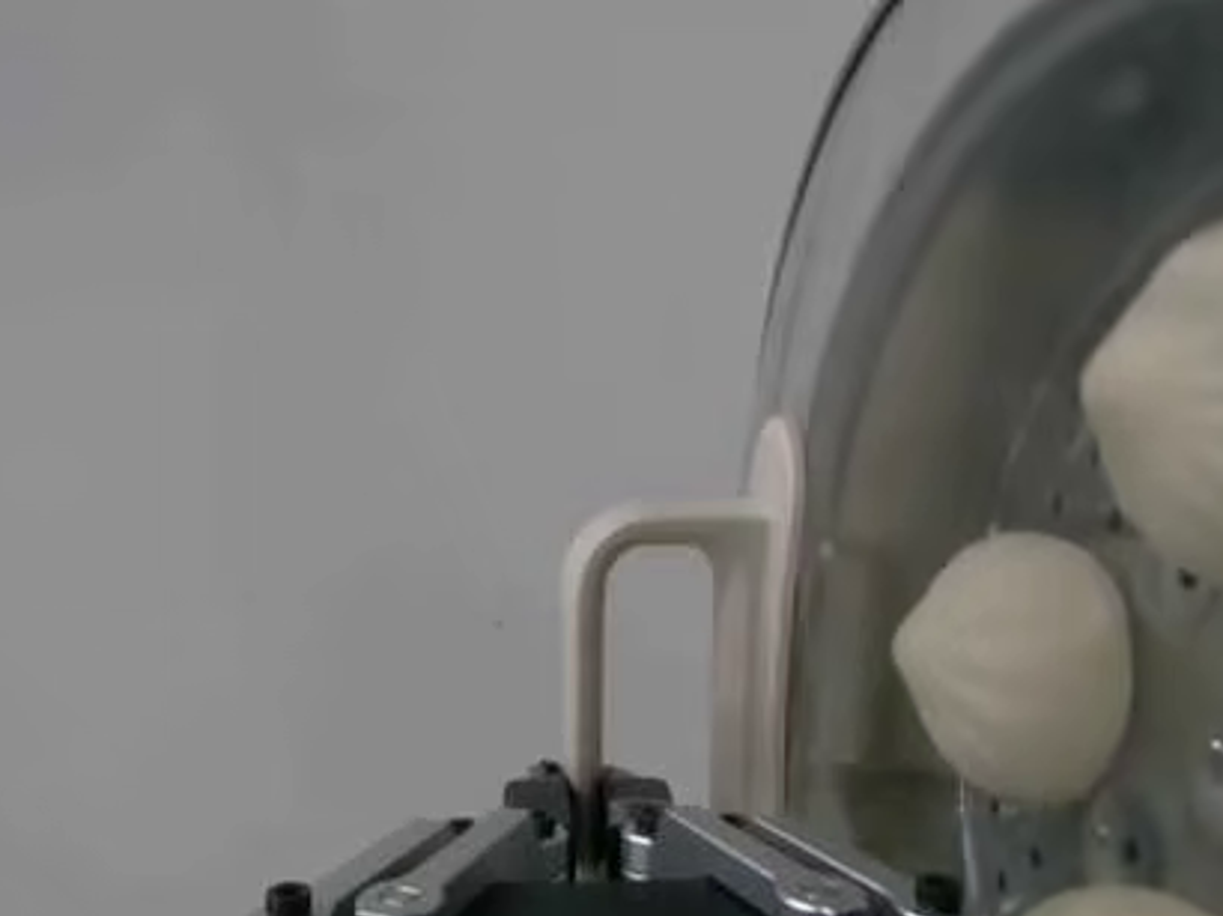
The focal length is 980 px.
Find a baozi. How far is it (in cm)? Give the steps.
Position in the image: (1015, 634)
Edges: (971, 548), (1082, 796)
Apparent size = sqrt((1082 - 971)**2 + (796 - 548)**2) = 272 px
Actual size ~ 7.4 cm
Depth = focal length * actual size / apparent size = 980 * 7.4 / 272 = 26.7 cm
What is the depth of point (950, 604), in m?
0.282
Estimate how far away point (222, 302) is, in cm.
54.1
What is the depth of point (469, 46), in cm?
50.7
